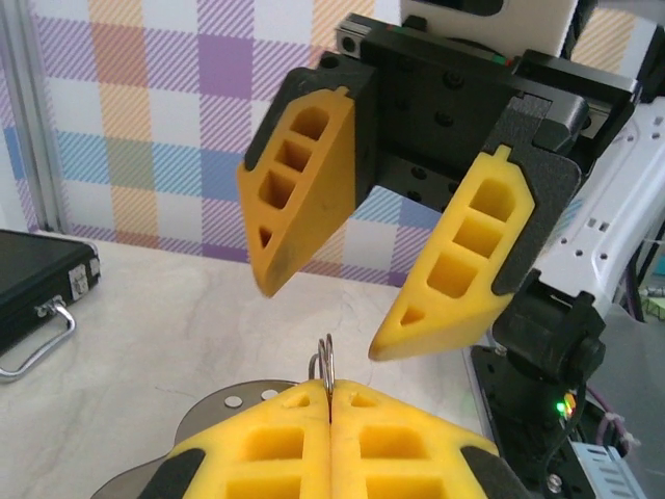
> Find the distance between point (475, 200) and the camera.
Around 11.0 centimetres
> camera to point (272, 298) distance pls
Around 58.6 centimetres
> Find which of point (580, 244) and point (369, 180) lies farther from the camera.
Point (580, 244)
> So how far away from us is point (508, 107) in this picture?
Around 11.2 centimetres
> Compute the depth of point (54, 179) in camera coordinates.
Around 73.7 centimetres
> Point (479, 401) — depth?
Around 43.1 centimetres
